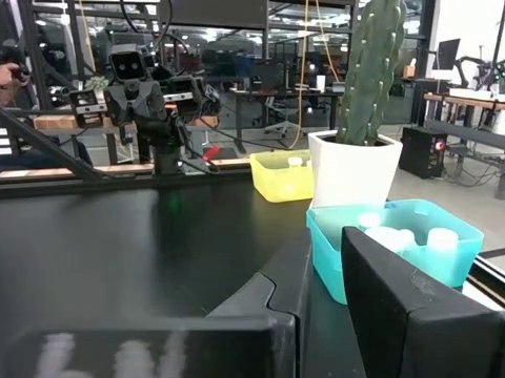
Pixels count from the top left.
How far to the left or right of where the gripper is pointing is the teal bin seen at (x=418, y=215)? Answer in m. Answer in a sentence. The side offset from the fingertips to the teal bin works out to 0.152 meters right.
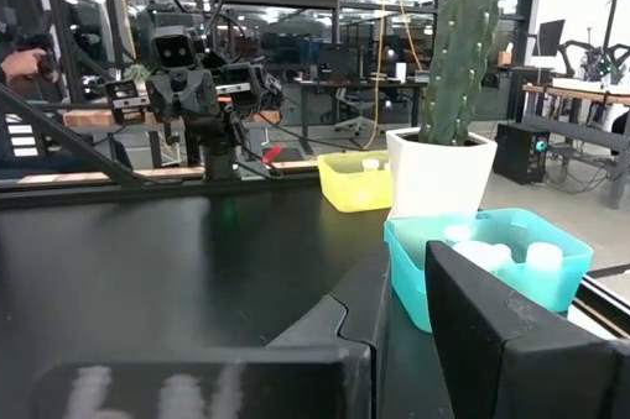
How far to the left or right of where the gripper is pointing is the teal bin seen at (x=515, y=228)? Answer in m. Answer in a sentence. The side offset from the fingertips to the teal bin works out to 0.152 meters right.
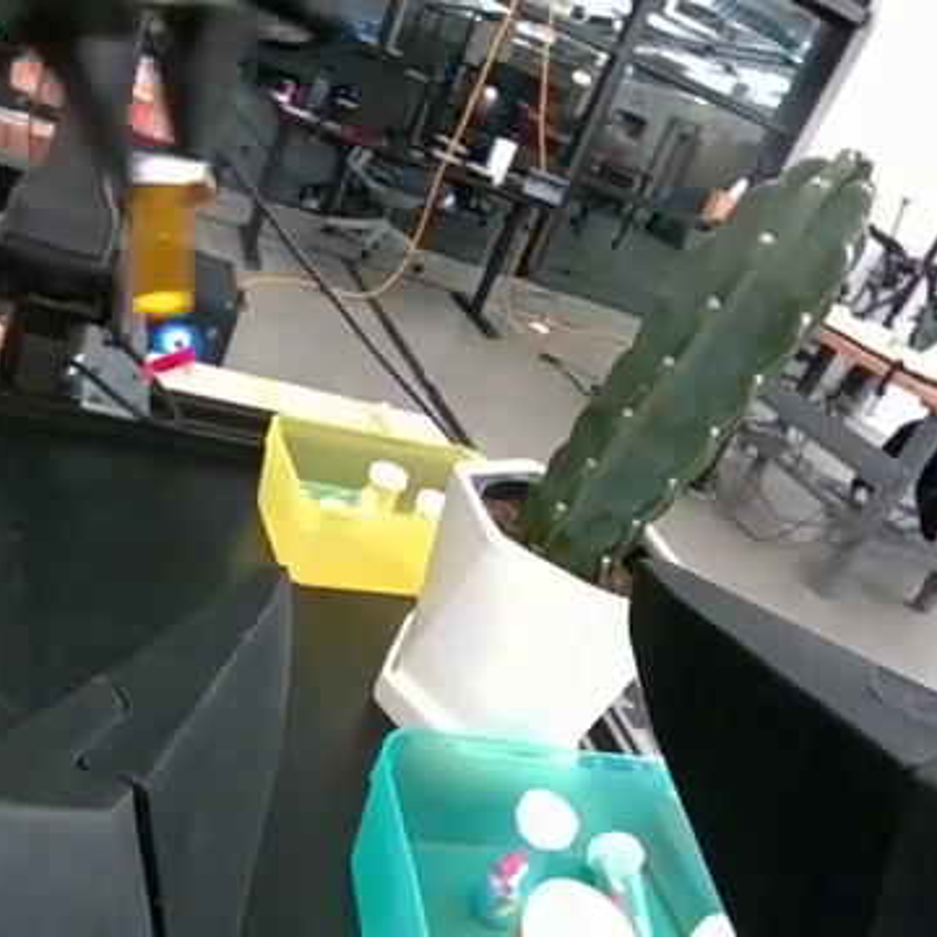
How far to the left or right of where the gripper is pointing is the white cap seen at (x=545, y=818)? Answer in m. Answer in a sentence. The side offset from the fingertips to the white cap seen at (x=545, y=818) works out to 0.052 meters right.
